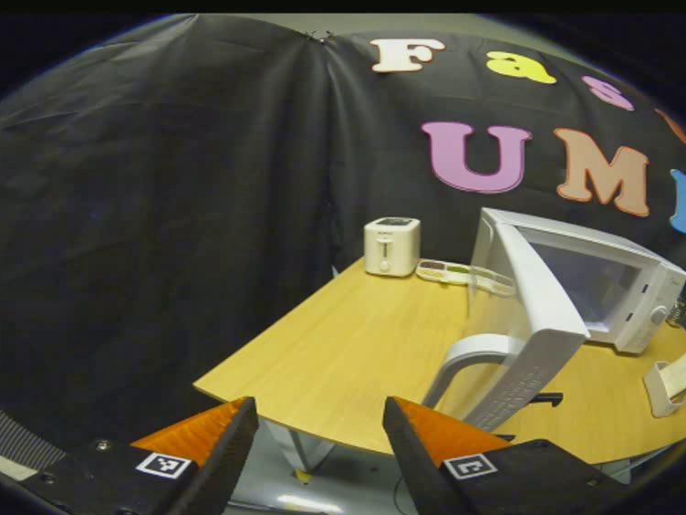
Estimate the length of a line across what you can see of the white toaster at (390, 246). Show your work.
True size ≈ 15.0 cm
Edges: (363, 246), (420, 248)
Size in pixels = √((420 - 363)² + (248 - 246)²) = 57 px
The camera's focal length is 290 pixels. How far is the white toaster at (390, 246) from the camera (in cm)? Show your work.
Distance from the camera = focal length × true size / size in pixels = 290 × 15.0 / 57 = 76.3 cm
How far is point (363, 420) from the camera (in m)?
0.32
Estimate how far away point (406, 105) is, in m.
0.68
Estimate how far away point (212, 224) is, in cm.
61.8
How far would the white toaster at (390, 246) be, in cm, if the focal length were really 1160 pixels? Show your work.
Distance from the camera = focal length × true size / size in pixels = 1160 × 15.0 / 57 = 305.3 cm
